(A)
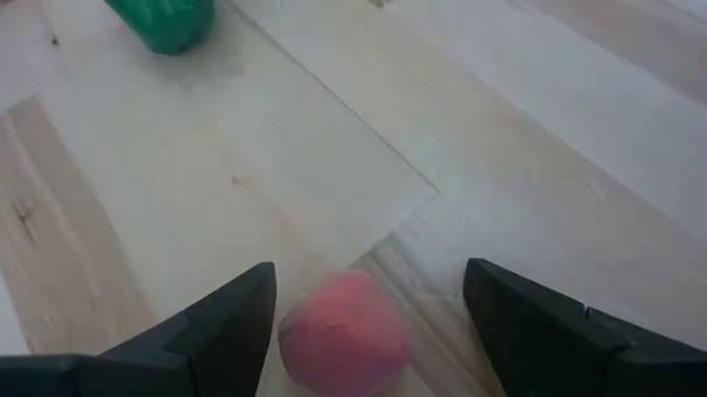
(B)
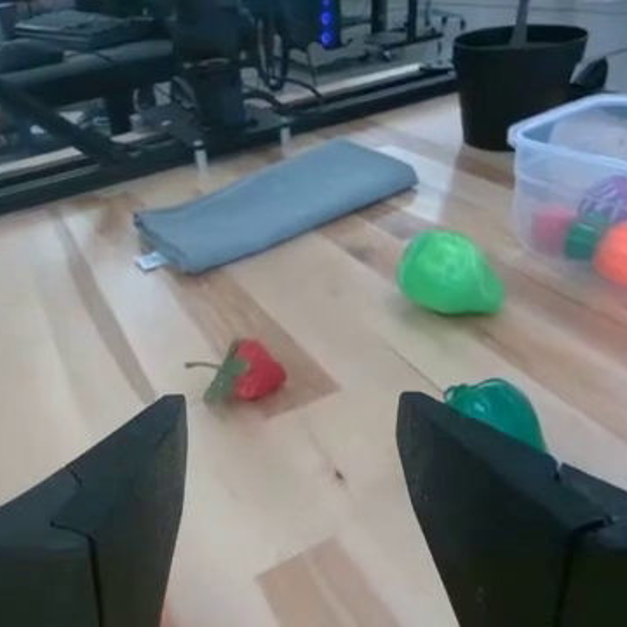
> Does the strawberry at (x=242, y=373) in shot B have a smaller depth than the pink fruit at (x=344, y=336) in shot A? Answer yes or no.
No
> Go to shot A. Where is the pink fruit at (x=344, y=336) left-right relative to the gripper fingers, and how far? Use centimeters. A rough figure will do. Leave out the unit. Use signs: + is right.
-1
